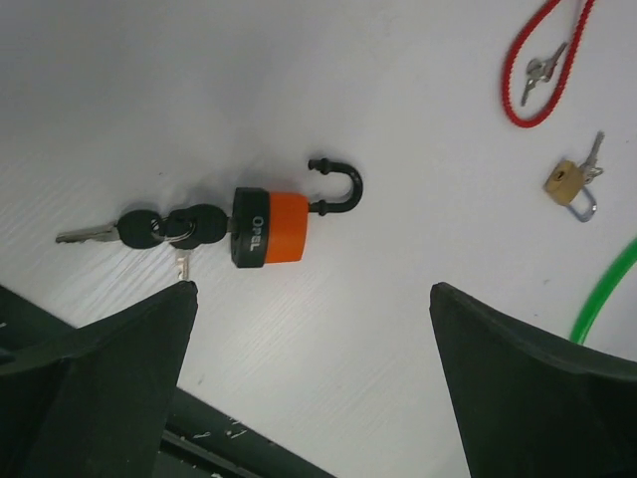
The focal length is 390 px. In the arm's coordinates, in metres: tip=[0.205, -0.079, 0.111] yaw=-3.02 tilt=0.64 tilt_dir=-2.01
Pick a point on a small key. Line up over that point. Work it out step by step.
Small key: pixel (137, 228)
Where the gripper would land: (260, 232)
Error right in the image ≈ -0.065 m
Error up in the image ≈ 0.005 m
Image right, in the arm's axes = (cos(yaw), sin(yaw)) = (cos(-3.02), sin(-3.02)) = (-0.993, -0.121)
Image up, in the arm's axes = (-sin(yaw), cos(yaw)) = (0.121, -0.993)
Move = error right × image right + error up × image up = -0.065 × (-0.993, -0.121) + 0.005 × (0.121, -0.993) = (0.065, 0.003) m
Target = tip + move = (0.205, -0.079) + (0.065, 0.003) = (0.270, -0.076) m
Length of the move = √(0.065² + 0.003²) = 0.065 m
Lined up to begin with (within 0.02 m)? 0.065 ≥ 0.02, so no
